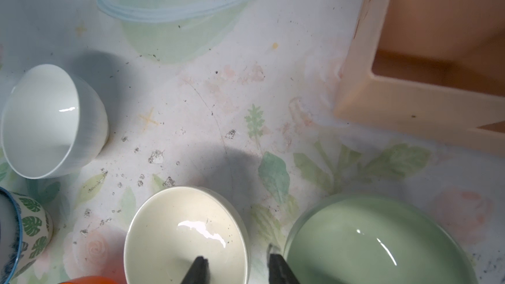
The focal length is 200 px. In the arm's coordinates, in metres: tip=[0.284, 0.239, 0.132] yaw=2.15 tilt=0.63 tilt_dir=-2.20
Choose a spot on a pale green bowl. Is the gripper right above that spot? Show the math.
Pale green bowl: pixel (373, 257)
Going straight down, the gripper lands at: (261, 215)
Gap right in the picture ~ 0.105 m
Gap up in the picture ~ -0.029 m
Picture right, in the arm's axes = (cos(yaw), sin(yaw)) = (cos(2.15), sin(2.15)) = (-0.547, 0.837)
Picture up, in the arm's axes = (-sin(yaw), cos(yaw)) = (-0.837, -0.547)
Move = gap right * picture right + gap up * picture up = 0.105 * (-0.547, 0.837) + (-0.029) * (-0.837, -0.547) = (-0.033, 0.104) m
Goal = tip + move = (0.284, 0.239) + (-0.033, 0.104) = (0.251, 0.343) m
Distance to move = sqrt((-0.033)**2 + 0.104**2) = 0.109 m
Lined up (within 0.02 m)? 0.109 >= 0.02, so no
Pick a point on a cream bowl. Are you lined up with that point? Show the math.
Cream bowl: pixel (181, 242)
Going straight down, the gripper lands at: (261, 215)
Gap right in the picture ~ -0.090 m
Gap up in the picture ~ -0.032 m
Picture right, in the arm's axes = (cos(yaw), sin(yaw)) = (cos(2.15), sin(2.15)) = (-0.547, 0.837)
Picture up, in the arm's axes = (-sin(yaw), cos(yaw)) = (-0.837, -0.547)
Move = gap right * picture right + gap up * picture up = -0.090 * (-0.547, 0.837) + (-0.032) * (-0.837, -0.547) = (0.076, -0.058) m
Goal = tip + move = (0.284, 0.239) + (0.076, -0.058) = (0.360, 0.181) m
Distance to move = sqrt(0.076**2 + (-0.058)**2) = 0.096 m
Lined up (within 0.02 m)? 0.096 >= 0.02, so no
